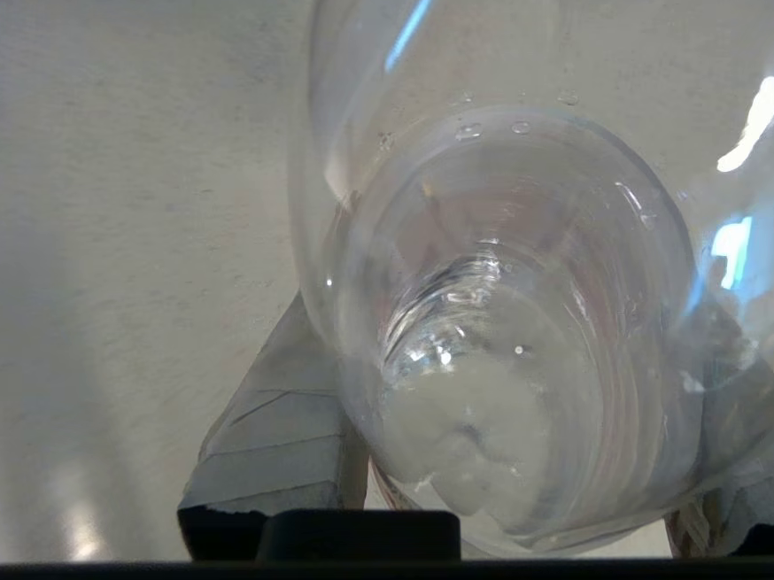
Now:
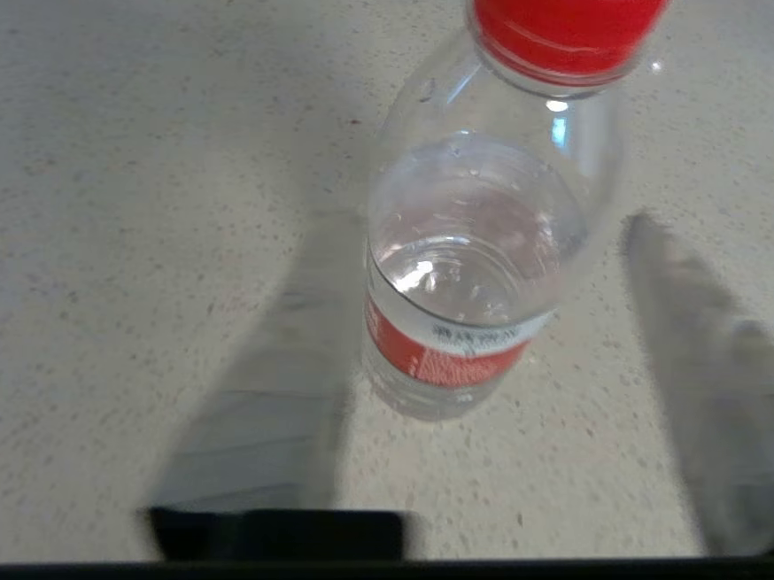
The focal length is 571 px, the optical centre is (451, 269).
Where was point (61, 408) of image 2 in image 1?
[197, 392]
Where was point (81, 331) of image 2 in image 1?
[200, 337]
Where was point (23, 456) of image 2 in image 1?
[179, 424]
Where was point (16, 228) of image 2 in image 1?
[145, 264]
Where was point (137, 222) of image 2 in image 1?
[225, 250]
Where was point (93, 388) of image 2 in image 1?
[215, 376]
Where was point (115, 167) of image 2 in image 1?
[203, 207]
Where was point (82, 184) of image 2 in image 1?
[183, 224]
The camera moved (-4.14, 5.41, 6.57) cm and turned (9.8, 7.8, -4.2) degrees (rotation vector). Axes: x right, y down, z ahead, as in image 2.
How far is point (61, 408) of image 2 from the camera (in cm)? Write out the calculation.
Match in image 1: (197, 392)
Lens distortion: small
Corrected for the turn = (197, 392) rotated by (-9.8, -7.8, 4.2) degrees = (66, 488)
Disparity in y = 488 - 408 = 80 px
Pixels from centre = 488 - 269 = 219 px
Depth = (focal length * move down - pixels from centre * move ahead) / disparity = (571 * 5.41 - 219 * 6.57) / 80 = (3089.11 - 1438.83) / 80 = 1650.28 / 80 = 20.6 cm
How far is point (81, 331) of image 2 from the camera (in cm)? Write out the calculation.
Match in image 1: (200, 337)
Lens distortion: small
Corrected for the turn = (200, 337) rotated by (-9.8, -7.8, 4.2) degrees = (81, 424)
Disparity in y = 424 - 331 = 93 px
Pixels from centre = 424 - 269 = 155 px
Depth = (focal length * move down - pixels from centre * move ahead) / disparity = (571 * 5.41 - 155 * 6.57) / 93 = (3089.11 - 1018.35) / 93 = 2070.76 / 93 = 22.3 cm
